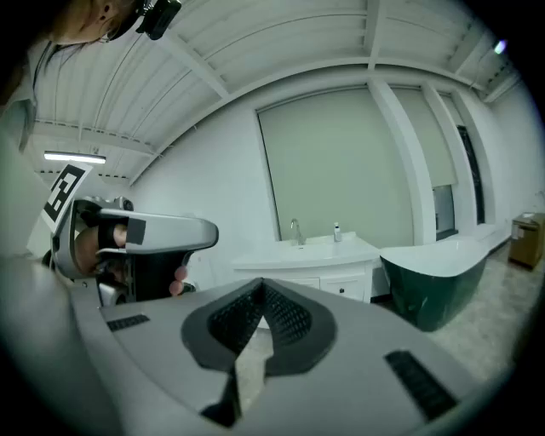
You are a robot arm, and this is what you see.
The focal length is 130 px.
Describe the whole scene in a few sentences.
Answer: A grey gripper with black textured jaws fills the bottom of a round fisheye view, and a hand holds another grey device with a black-and-white marker at the left. Beyond them is a bright room with white walls, a ribbed white ceiling and large windows covered by pale blinds. A white cabinet with a sink and faucet stands by the wall, next to a dark green bathtub.
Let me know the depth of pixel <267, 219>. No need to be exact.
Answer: 4 ft.
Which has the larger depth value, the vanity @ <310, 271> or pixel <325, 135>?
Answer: Pixel <325, 135>.
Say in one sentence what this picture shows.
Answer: A fisheye view from a gripper shows a white room with a sink cabinet, a dark green bathtub and a second hand-held device at the left.
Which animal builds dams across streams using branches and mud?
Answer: The beaver
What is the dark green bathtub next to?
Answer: It is next to the white sink cabinet.
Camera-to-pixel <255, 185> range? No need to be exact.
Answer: 4 ft.
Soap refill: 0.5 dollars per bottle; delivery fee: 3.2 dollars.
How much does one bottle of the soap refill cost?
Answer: One bottle of the soap refill costs 0.5 dollars.
